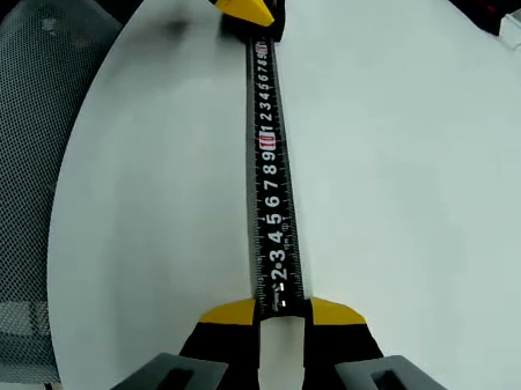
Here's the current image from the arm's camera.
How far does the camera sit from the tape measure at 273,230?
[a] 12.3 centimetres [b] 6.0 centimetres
[a]
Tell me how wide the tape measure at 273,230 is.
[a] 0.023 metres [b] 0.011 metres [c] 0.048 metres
[a]
